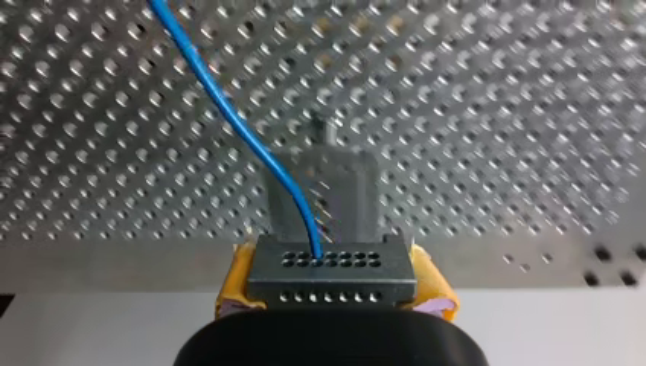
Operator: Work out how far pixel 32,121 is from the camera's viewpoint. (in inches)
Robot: I'd say 11.3 inches.
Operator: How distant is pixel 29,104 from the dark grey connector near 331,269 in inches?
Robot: About 10.2 inches.
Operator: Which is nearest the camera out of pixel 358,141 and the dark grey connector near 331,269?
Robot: The dark grey connector near 331,269 is the nearer one.
